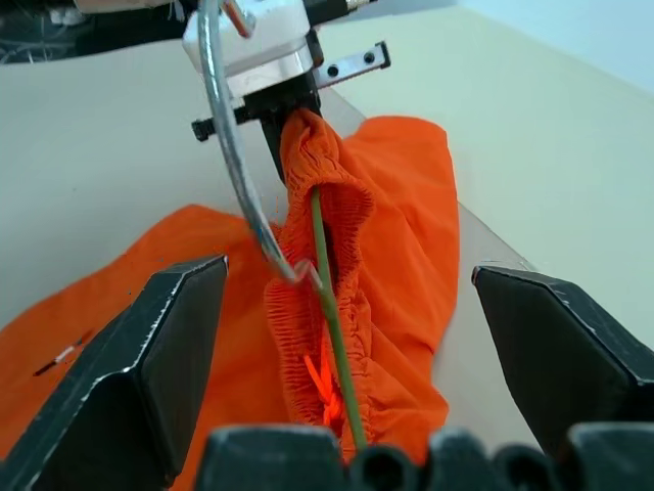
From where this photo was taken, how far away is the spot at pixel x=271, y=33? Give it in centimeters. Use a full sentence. The range from the camera to the spot at pixel x=271, y=33 is 15.9 centimeters.
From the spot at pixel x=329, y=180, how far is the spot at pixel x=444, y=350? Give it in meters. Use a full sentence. The real-world distance between the spot at pixel x=329, y=180 and the spot at pixel x=444, y=350 is approximately 0.147 meters.
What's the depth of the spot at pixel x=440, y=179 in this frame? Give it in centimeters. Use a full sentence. The spot at pixel x=440, y=179 has a depth from the camera of 33.8 centimeters.
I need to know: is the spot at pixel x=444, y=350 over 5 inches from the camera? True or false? true
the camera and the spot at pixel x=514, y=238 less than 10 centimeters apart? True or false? false
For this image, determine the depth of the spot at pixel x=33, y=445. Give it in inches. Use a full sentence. Relative to the camera, the spot at pixel x=33, y=445 sits at a depth of 2.0 inches.
